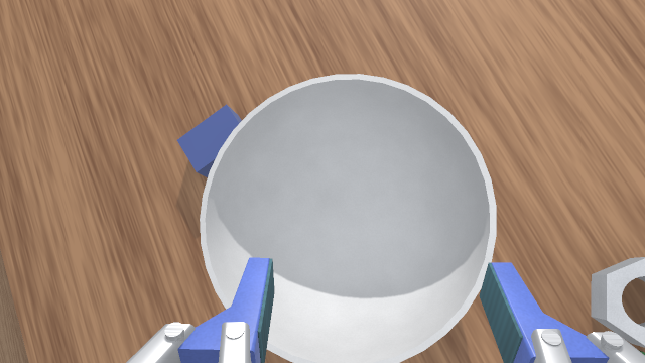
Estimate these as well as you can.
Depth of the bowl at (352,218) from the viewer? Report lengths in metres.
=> 0.275 meters
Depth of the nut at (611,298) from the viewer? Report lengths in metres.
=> 0.226 meters
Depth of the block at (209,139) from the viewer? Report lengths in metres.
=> 0.286 meters
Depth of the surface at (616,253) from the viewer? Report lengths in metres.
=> 0.248 meters
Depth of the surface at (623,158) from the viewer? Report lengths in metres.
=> 0.257 meters
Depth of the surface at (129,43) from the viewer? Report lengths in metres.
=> 0.336 meters
